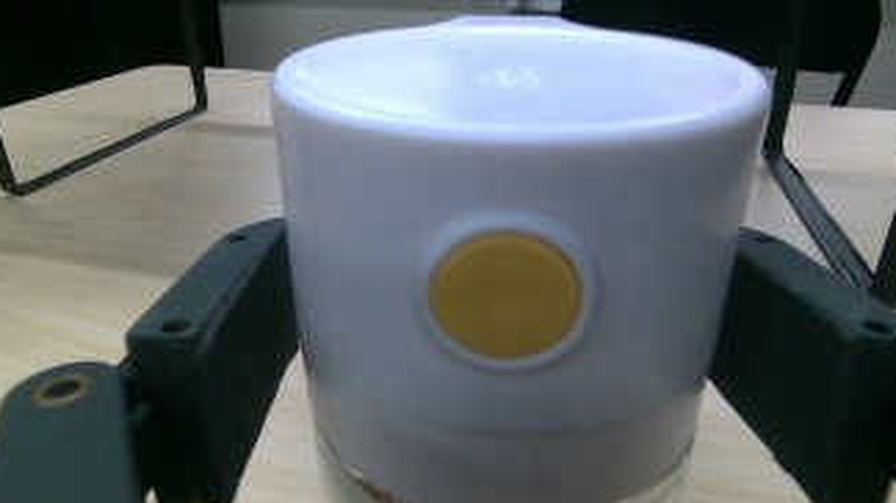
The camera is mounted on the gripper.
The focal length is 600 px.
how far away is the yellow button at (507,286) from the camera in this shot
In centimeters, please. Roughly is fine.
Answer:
6 cm
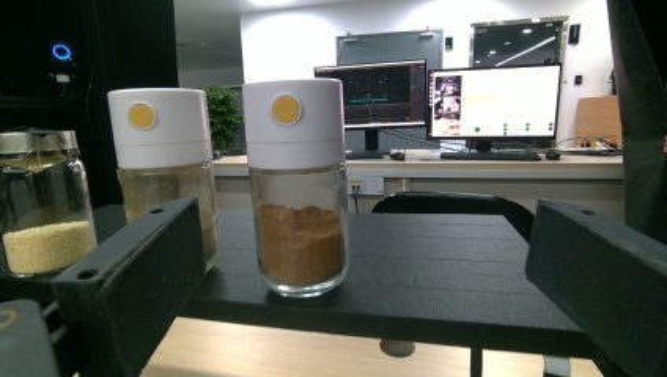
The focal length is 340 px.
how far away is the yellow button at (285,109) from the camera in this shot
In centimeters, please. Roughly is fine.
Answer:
18 cm
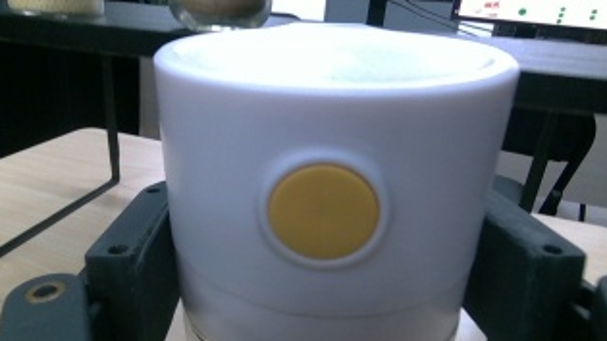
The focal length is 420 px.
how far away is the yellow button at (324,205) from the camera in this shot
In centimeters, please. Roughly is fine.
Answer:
6 cm
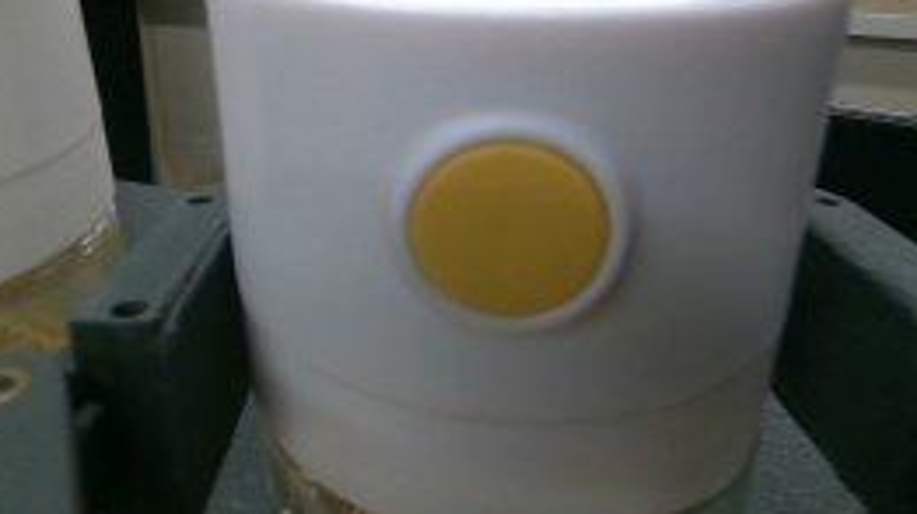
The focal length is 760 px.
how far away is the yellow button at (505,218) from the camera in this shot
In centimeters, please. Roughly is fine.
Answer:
6 cm
